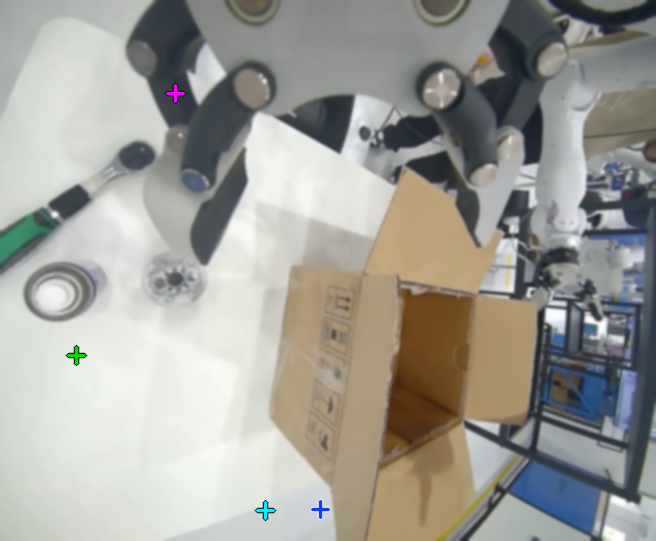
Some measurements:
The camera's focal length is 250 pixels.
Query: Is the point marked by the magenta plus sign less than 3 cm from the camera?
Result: No
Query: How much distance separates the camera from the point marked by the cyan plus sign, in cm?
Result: 104.3 cm
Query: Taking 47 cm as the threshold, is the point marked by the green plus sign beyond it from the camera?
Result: No
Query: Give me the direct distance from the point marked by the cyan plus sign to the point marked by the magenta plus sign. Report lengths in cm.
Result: 148.3 cm
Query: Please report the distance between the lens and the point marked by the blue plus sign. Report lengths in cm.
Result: 123.1 cm
